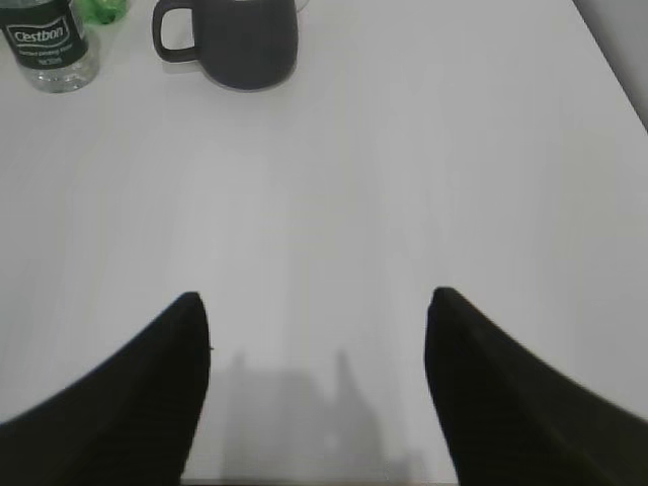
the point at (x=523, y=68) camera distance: 45.6 centimetres
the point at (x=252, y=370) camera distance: 28.7 centimetres
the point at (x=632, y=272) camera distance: 33.6 centimetres
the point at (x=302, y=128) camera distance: 40.1 centimetres
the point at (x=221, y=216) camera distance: 34.8 centimetres
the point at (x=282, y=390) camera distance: 28.1 centimetres
